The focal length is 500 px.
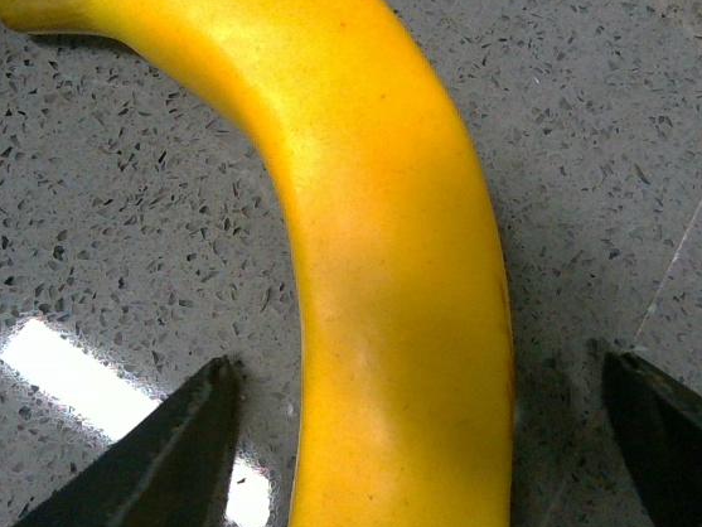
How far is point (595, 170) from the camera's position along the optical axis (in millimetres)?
128

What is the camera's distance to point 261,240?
118mm

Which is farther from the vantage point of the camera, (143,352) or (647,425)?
(143,352)

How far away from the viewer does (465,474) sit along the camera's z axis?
75 mm

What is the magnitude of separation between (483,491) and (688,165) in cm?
10.6

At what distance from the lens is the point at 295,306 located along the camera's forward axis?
0.375 ft

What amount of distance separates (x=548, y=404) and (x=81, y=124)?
0.13m

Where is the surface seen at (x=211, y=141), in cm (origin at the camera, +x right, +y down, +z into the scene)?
(-3.4, -3.0, 12.3)

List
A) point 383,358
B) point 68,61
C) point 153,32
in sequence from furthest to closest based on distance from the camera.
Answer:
1. point 68,61
2. point 153,32
3. point 383,358

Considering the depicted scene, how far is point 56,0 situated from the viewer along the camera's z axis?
10.5 cm

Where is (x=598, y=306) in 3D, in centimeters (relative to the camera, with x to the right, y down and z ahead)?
(6.0, 1.0, 11.9)

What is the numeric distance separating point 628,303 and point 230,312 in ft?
0.31

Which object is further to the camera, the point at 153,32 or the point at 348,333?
the point at 153,32

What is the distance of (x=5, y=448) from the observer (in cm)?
10.3

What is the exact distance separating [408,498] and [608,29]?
0.14 m

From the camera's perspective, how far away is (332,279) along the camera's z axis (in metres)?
0.08

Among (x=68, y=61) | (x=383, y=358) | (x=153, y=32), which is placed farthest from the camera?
(x=68, y=61)

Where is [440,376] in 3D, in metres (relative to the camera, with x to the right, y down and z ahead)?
(0.014, 0.017, 0.077)

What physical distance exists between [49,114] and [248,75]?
2.43 inches

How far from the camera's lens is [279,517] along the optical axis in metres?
0.10

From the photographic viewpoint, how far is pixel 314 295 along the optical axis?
0.08 meters

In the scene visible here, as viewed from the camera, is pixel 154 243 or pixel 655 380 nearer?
pixel 655 380
